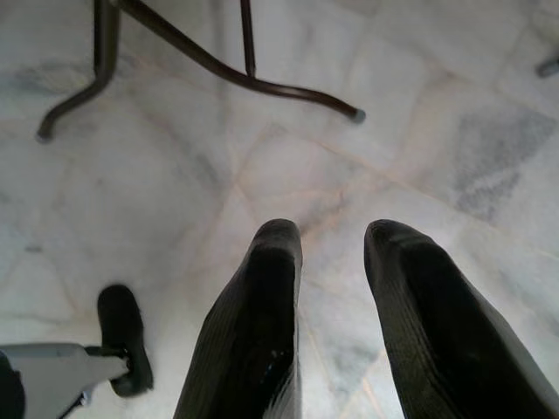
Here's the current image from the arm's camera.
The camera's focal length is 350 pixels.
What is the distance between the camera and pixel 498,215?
66.0 cm
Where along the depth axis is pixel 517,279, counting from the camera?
64.0 cm
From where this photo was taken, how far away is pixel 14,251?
68.0 cm
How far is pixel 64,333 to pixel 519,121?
96.0 cm
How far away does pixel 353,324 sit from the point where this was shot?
63.2 cm
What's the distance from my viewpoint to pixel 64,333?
64.9 cm
